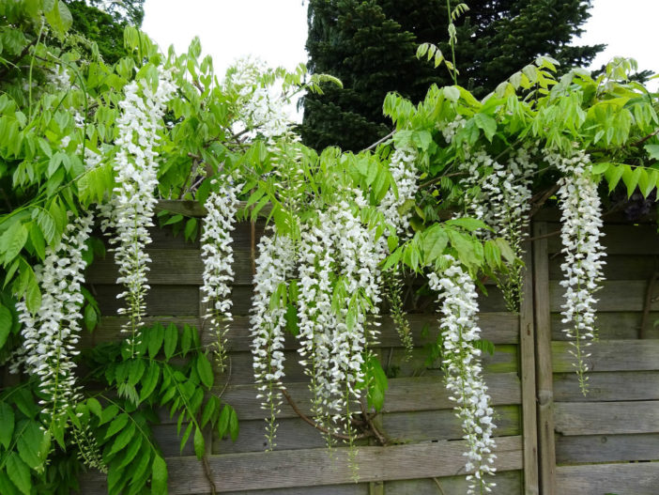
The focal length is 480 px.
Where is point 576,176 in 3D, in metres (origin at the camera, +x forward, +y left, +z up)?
(2.04, -1.05, 0.30)

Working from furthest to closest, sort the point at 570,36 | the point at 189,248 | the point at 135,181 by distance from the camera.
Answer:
the point at 570,36 > the point at 189,248 > the point at 135,181

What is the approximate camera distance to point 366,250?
1.90 m

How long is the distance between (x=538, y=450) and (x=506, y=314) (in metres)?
0.70

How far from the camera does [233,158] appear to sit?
6.38ft

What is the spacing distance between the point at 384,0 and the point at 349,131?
189cm

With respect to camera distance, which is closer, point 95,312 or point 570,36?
point 95,312

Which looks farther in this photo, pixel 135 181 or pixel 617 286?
pixel 617 286

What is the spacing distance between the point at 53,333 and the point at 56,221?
0.41 m

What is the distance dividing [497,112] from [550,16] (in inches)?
183

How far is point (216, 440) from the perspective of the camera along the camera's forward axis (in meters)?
2.13

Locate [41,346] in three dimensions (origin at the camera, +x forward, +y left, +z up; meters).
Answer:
(1.67, 1.00, -0.34)

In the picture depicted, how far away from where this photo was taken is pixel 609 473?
2.47 m

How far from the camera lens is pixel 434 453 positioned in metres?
2.28

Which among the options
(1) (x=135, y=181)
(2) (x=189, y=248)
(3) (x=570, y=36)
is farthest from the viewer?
(3) (x=570, y=36)

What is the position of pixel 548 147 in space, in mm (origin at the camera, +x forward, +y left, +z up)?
(2074, -949, 431)

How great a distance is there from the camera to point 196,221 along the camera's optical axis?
2.14 m

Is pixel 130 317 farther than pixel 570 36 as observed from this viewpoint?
No

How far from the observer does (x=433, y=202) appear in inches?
93.7

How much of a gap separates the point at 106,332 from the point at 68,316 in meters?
0.33

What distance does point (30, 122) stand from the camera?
1.79 metres

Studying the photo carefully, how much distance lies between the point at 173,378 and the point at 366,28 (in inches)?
208

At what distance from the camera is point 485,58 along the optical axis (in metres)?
6.55
